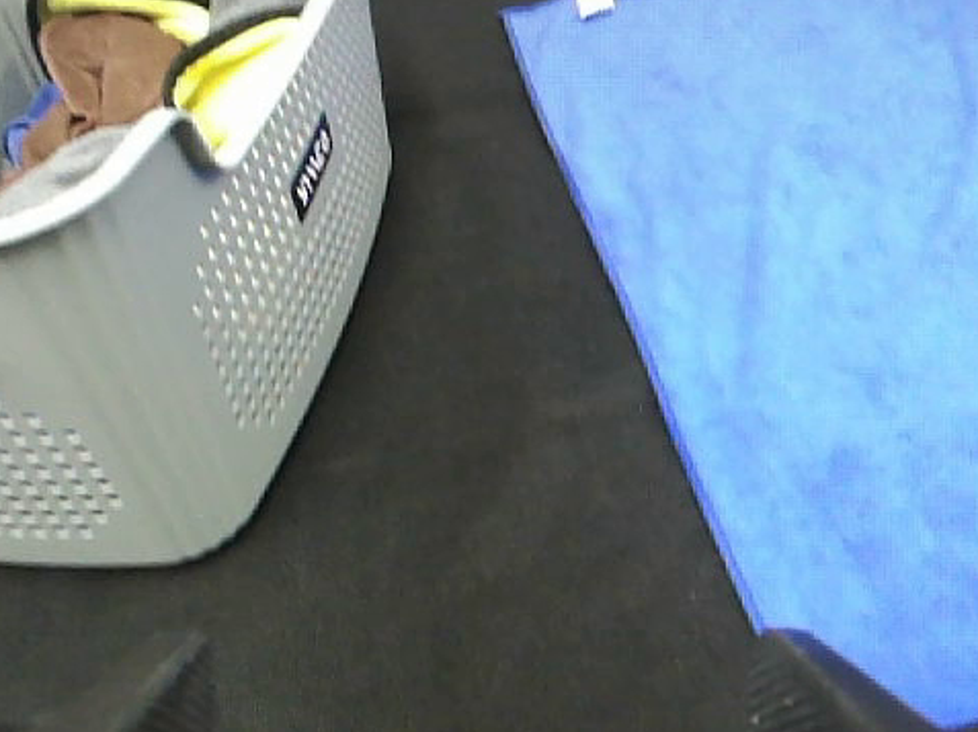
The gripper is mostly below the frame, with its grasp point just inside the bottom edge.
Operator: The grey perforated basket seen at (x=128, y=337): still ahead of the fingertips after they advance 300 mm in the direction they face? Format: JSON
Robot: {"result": false}
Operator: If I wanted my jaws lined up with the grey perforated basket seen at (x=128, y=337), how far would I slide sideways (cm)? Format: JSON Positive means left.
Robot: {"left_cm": 12}
